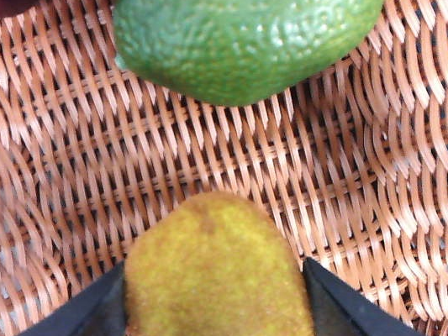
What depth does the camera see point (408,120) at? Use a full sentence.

Relative to the camera, point (408,120) sits at a depth of 13.5cm.

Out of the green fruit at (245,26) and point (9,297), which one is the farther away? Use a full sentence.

Looking at the green fruit at (245,26) and point (9,297), the one further back is point (9,297).

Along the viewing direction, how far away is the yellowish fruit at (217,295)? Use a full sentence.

The yellowish fruit at (217,295) sits 9.9cm from the camera.

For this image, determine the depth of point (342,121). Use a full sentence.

Seen from the camera, point (342,121) lies at a depth of 14.9cm.

